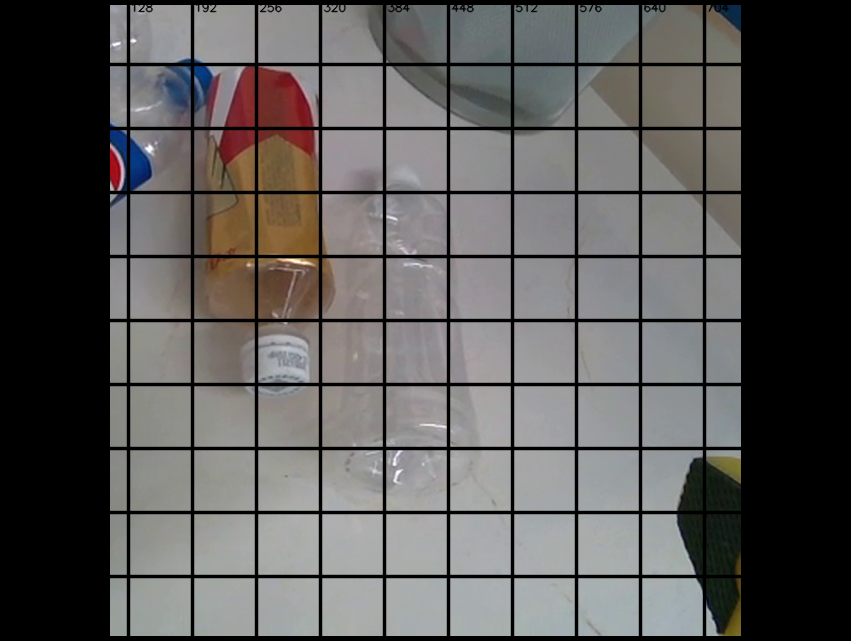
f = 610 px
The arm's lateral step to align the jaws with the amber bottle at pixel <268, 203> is 5.1 centimeters left.
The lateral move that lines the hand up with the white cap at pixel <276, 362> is 4.3 centimeters left.
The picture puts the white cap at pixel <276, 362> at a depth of 26.4 centimeters.
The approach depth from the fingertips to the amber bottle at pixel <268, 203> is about 20.2 centimeters.
